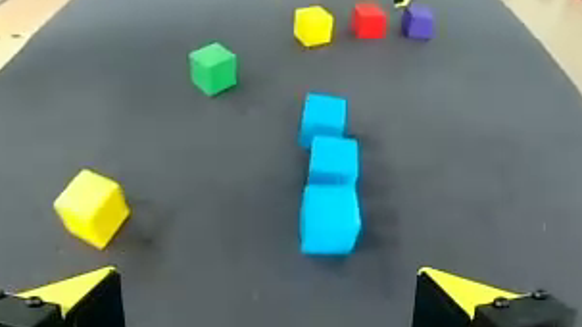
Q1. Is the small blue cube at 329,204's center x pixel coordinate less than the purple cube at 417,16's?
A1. yes

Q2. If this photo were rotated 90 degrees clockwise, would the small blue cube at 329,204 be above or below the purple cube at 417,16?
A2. above

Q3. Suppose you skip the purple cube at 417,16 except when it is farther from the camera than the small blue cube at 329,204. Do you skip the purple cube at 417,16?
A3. no

